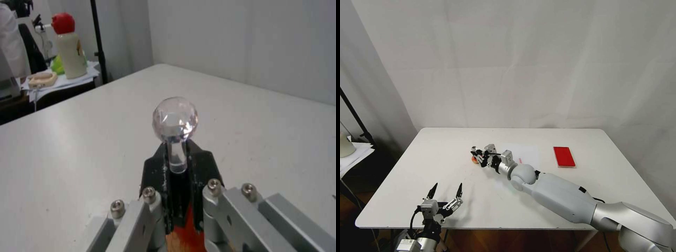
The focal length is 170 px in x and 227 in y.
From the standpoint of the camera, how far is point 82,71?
75.8 centimetres

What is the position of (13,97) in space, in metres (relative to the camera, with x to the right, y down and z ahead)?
(-0.598, -0.086, 0.651)

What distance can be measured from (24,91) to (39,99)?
12.0 cm

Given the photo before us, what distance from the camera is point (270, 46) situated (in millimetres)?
329

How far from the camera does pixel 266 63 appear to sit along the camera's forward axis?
0.337m

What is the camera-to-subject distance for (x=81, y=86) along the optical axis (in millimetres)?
696

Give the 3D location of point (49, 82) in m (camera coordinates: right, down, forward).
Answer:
(-0.485, -0.138, 0.686)

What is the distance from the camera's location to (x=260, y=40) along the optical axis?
33.4cm

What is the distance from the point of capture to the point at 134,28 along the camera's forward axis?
2.189 feet

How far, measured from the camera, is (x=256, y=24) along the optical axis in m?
0.336

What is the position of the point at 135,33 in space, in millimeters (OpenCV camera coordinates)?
(-132, -281, 678)

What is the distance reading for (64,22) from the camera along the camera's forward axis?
67.2 centimetres

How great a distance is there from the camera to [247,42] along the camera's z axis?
0.348m
